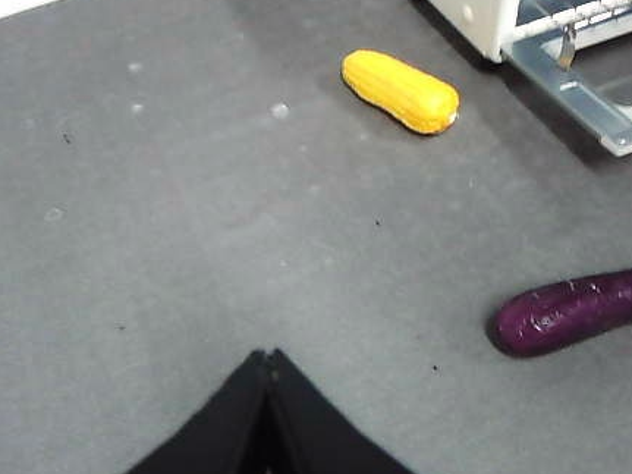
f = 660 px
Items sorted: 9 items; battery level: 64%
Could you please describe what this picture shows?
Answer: The picture shows a grey surface with what appear to be a corn cob and an eggplant on it, part of a white appliance with its door open at the upper right, and a dark gripper at the bottom edge.
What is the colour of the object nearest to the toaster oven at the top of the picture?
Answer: The object is yellow.
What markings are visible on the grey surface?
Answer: The grey surface has scattered pale spots and small dark specks.
Check whether the distance from the camera to the eggplant located at (x=600, y=305) exceeds 40 in. Write 1 for yes and 0 for no.
Answer: 0
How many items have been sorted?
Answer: 9 items
